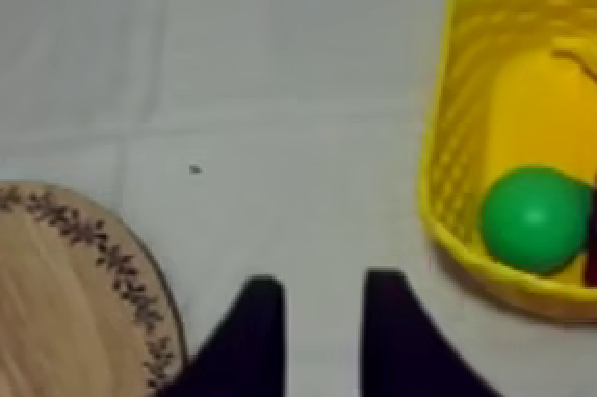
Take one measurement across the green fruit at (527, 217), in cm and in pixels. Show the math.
Actual size ≈ 6.1 cm
Endpoints: (481, 208), (585, 229)
Size in the image = √((585 − 481)² + (229 − 208)²) = 106 px
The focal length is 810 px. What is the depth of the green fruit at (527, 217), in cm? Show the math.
Depth = focal length × actual size ÷ size in the image = 810 × 6.1 ÷ 106 = 46.6 cm
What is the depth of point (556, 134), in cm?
51.6
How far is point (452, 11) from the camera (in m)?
0.446
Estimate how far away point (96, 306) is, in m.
0.510
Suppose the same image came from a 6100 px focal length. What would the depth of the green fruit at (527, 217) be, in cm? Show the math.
Depth = focal length × actual size ÷ size in the image = 6100 × 6.1 ÷ 106 = 351.0 cm
